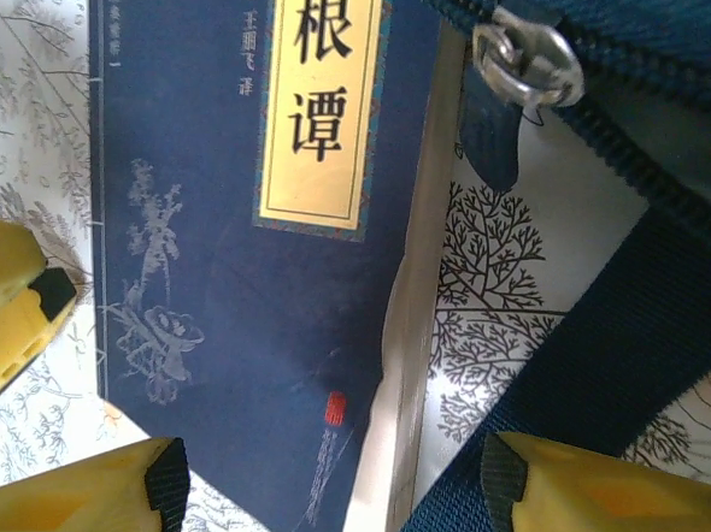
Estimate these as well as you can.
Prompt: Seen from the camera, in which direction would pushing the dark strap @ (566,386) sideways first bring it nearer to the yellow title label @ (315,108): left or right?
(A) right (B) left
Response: B

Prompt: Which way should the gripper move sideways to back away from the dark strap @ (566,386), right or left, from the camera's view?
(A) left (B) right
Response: A

